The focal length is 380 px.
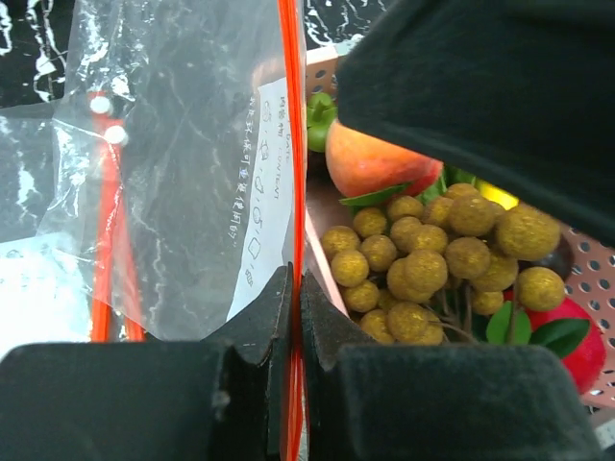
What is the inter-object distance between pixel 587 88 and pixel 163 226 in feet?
0.949

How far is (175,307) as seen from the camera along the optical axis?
0.926ft

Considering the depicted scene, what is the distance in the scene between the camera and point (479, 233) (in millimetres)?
186

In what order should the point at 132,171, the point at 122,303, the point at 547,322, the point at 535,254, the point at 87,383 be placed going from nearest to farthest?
the point at 87,383 < the point at 535,254 < the point at 547,322 < the point at 122,303 < the point at 132,171

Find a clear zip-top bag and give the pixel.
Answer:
(183, 164)

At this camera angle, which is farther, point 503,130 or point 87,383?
point 503,130

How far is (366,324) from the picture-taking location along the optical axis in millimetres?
214

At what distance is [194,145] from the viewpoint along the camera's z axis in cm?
31.3

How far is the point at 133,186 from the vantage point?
0.989 feet

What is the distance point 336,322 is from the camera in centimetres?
9.2

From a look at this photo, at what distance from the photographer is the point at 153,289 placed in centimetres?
28.4

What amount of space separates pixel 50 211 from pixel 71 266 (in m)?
0.048

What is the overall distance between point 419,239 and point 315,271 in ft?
0.207

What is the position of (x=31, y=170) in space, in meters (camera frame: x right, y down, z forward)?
(-0.212, -0.050, 0.293)

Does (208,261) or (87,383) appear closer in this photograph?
(87,383)

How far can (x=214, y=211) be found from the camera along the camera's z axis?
30.1cm

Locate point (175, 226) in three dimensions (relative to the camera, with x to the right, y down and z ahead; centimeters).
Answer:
(-9.9, -0.6, 29.7)

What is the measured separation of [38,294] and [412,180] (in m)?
0.270
